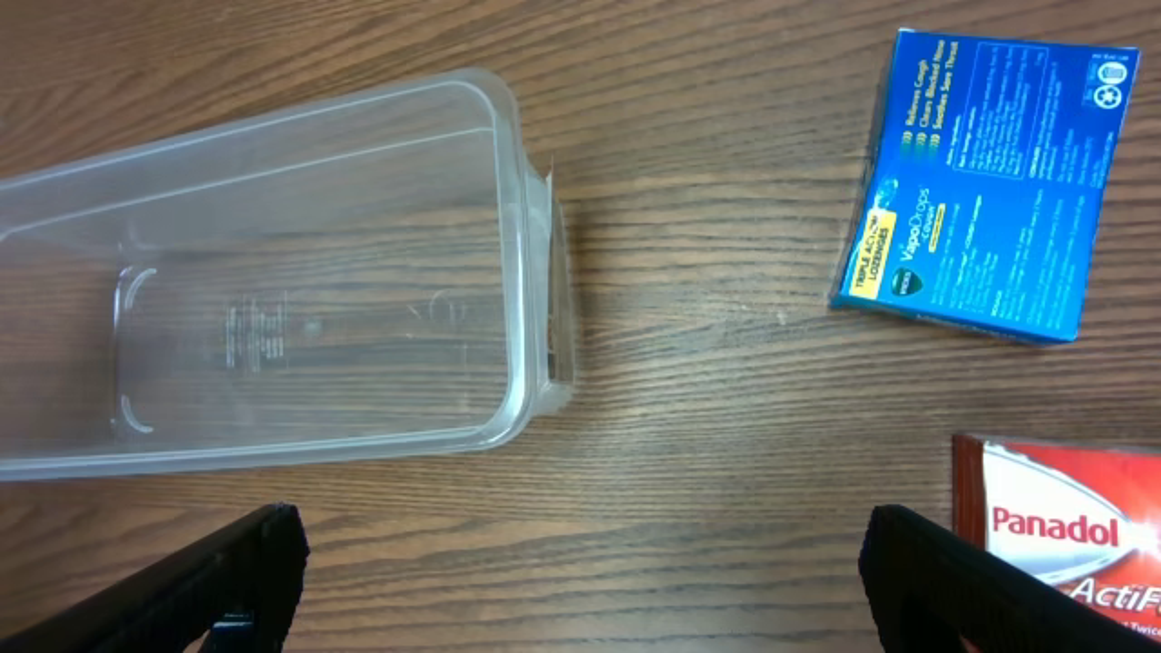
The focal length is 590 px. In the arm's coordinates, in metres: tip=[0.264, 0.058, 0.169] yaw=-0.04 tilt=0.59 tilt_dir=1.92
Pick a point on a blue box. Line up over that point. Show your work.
Blue box: pixel (1002, 111)
Spot straight below the gripper: (673, 443)
Error right in the image ≈ 0.130 m
Error up in the image ≈ 0.131 m
Image right, in the arm's axes = (cos(yaw), sin(yaw)) = (cos(-0.04), sin(-0.04)) = (0.999, -0.040)
Image up, in the arm's axes = (-sin(yaw), cos(yaw)) = (0.040, 0.999)
Move = error right × image right + error up × image up = 0.130 × (0.999, -0.040) + 0.131 × (0.040, 0.999) = (0.135, 0.126) m
Goal = tip + move = (0.264, 0.058) + (0.135, 0.126) = (0.399, 0.184) m
Length of the move = √(0.135² + 0.126²) = 0.185 m
Lined up before moving (within 0.02 m)? 0.185 ≥ 0.02, so no
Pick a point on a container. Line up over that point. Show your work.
Container: pixel (283, 272)
Spot straight below the gripper: (673, 443)
Error right in the image ≈ -0.222 m
Error up in the image ≈ 0.091 m
Image right, in the arm's axes = (cos(yaw), sin(yaw)) = (cos(-0.04), sin(-0.04)) = (0.999, -0.040)
Image up, in the arm's axes = (-sin(yaw), cos(yaw)) = (0.040, 0.999)
Move = error right × image right + error up × image up = -0.222 × (0.999, -0.040) + 0.091 × (0.040, 0.999) = (-0.218, 0.100) m
Goal = tip + move = (0.264, 0.058) + (-0.218, 0.100) = (0.046, 0.158) m
Length of the move = √((-0.218)² + 0.100²) = 0.240 m
Lined up before moving (within 0.02 m)? 0.240 ≥ 0.02, so no
